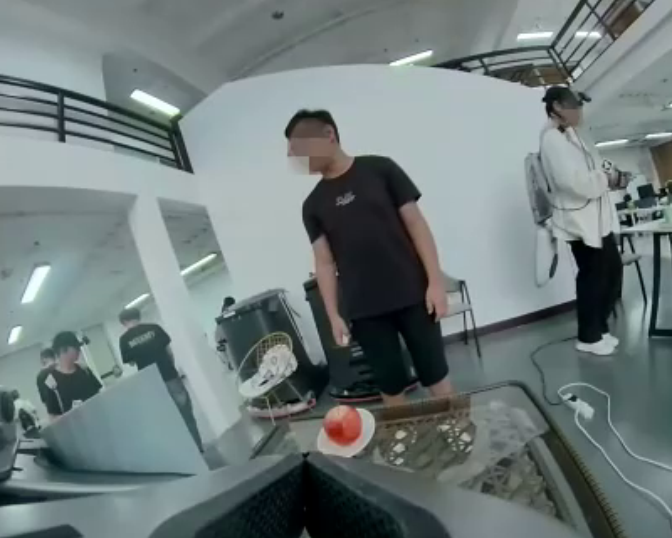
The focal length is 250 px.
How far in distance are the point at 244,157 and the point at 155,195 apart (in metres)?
0.999

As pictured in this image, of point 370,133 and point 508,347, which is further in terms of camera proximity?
point 370,133

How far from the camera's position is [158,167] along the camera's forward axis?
224.6 centimetres

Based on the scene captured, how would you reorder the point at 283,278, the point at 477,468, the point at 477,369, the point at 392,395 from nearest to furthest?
the point at 477,468 → the point at 392,395 → the point at 477,369 → the point at 283,278

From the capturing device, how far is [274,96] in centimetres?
251.6

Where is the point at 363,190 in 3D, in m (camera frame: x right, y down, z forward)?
(0.113, -0.317, 1.050)

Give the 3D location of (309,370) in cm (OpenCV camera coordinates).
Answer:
(-21.5, 86.6, 204.6)

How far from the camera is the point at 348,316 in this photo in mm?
1103

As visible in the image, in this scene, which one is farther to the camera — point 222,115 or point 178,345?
point 222,115

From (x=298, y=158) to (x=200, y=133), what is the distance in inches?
97.59

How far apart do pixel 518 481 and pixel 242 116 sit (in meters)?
3.315

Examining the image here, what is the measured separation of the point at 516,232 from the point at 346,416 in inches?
95.85

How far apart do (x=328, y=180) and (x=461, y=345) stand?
1866 mm

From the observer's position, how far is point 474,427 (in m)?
0.384

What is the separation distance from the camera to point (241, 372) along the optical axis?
1.780 meters

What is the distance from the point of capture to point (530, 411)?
366mm

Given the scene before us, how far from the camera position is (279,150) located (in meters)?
2.527

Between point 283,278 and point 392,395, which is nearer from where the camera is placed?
point 392,395

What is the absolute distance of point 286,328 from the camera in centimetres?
201.8

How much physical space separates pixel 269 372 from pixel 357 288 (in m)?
1.011

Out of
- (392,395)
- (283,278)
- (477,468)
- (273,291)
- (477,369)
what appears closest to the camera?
(477,468)

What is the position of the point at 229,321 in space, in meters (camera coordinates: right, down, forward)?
(-0.850, 0.402, 1.881)

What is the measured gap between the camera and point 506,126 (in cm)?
213.5
